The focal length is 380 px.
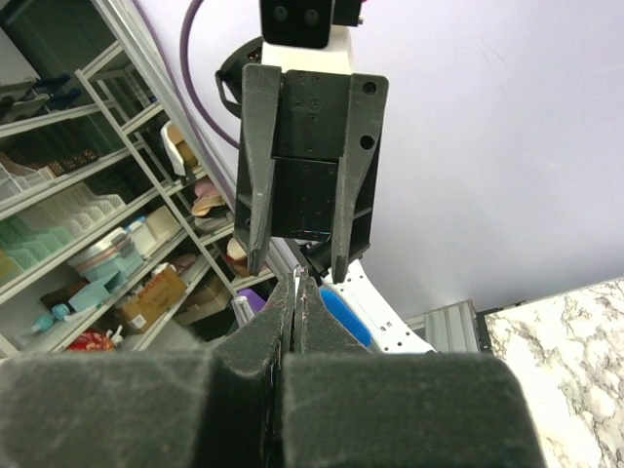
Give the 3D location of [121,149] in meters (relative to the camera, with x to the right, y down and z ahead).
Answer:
(-1.272, -0.569, 2.501)

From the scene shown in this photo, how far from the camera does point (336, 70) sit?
23.1 centimetres

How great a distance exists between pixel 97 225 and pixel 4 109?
2.501 feet

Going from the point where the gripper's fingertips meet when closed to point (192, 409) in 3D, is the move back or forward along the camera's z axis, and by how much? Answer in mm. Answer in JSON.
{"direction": "back", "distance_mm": 115}

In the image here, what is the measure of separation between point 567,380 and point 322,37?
54.9 centimetres

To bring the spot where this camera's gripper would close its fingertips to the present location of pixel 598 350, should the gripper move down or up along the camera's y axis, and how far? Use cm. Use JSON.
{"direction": "down", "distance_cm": 14.1}

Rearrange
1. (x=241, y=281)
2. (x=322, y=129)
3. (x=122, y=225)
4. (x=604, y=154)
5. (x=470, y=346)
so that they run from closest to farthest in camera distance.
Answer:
(x=322, y=129) → (x=604, y=154) → (x=470, y=346) → (x=122, y=225) → (x=241, y=281)

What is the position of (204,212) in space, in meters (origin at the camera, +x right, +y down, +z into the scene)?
(-0.698, -0.152, 2.419)

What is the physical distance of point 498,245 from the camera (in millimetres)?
681

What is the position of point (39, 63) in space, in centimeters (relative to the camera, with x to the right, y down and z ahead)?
(-189.3, -118.5, 260.2)

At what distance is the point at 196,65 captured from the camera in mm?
639

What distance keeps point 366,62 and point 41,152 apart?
7.186 ft

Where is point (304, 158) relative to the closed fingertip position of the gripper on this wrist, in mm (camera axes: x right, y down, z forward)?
(0, -66, 82)

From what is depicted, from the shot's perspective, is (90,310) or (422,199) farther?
(90,310)

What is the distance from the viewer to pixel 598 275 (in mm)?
659

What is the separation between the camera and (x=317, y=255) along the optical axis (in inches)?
23.36

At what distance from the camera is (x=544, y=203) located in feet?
2.052

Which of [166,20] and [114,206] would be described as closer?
[166,20]

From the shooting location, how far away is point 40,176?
78.69 inches

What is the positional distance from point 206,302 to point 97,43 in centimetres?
187.3

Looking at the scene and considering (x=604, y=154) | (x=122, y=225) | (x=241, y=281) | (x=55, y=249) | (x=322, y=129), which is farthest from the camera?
(x=241, y=281)

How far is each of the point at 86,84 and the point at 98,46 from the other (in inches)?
15.78

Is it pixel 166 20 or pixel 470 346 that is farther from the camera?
pixel 470 346

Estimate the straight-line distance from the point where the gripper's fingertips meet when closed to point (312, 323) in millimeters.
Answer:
51

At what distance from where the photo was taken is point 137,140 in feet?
8.244

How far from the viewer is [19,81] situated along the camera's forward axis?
2293mm

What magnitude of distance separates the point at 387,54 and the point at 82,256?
2.068 meters
